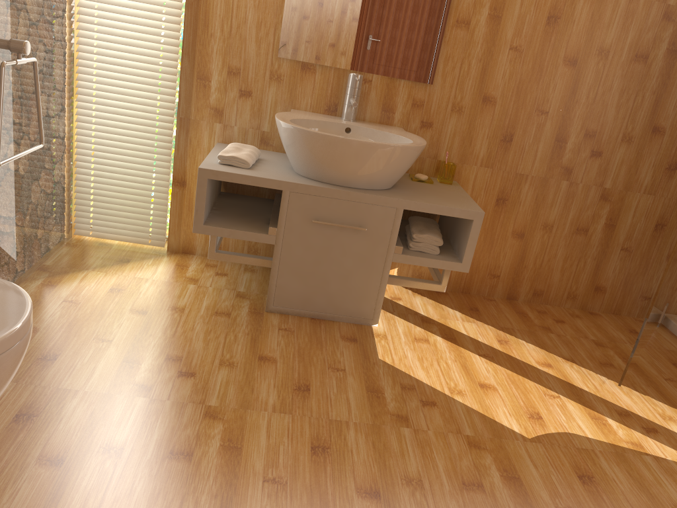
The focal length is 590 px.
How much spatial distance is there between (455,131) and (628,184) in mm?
906

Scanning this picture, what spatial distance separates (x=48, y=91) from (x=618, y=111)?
2.48 meters

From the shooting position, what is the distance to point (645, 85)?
268cm

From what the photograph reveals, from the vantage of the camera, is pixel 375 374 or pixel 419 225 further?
pixel 419 225

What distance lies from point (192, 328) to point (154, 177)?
2.83ft

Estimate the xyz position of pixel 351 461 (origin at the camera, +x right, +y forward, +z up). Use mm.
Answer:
(37, 1700, -601)

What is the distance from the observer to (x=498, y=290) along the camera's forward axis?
3030 millimetres

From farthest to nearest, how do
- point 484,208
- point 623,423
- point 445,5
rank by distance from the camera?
point 484,208, point 445,5, point 623,423

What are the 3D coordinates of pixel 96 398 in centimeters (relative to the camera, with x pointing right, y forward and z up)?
(-73, 176, -43)

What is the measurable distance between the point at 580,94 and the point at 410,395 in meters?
1.61

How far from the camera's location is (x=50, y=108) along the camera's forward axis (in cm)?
236

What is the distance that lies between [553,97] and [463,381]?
4.53ft

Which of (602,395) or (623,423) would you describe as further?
(602,395)

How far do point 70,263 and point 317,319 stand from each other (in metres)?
1.11

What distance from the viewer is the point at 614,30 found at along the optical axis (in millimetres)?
2584

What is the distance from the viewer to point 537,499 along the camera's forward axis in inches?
66.3

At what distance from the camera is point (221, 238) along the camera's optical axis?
2578 mm

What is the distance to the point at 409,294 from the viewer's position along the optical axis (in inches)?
114

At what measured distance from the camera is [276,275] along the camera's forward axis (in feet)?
7.88

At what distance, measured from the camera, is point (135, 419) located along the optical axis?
1.71 metres

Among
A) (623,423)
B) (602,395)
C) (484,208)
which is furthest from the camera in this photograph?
(484,208)

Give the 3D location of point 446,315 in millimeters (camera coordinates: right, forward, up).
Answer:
(504, 2734, -288)

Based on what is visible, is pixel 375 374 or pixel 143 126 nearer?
pixel 375 374
